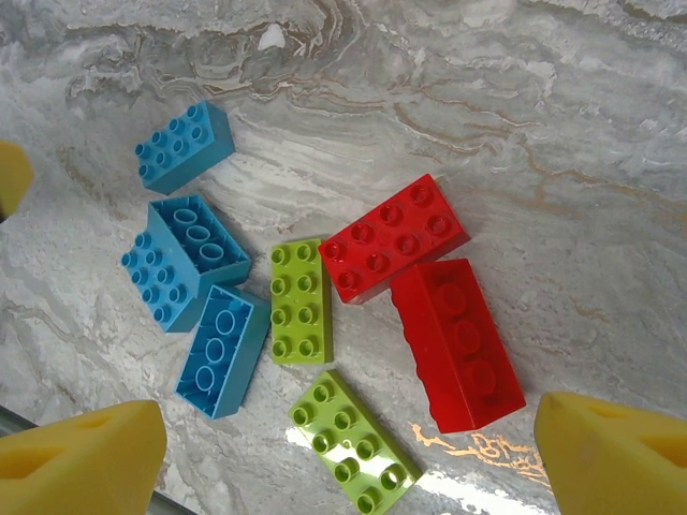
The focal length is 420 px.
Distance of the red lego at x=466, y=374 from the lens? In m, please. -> 0.15 m
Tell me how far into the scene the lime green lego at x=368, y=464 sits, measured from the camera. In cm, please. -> 19 cm
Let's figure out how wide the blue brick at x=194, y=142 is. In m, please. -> 0.04 m
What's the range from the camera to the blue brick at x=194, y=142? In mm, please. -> 257 mm
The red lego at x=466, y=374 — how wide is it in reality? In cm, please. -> 4 cm
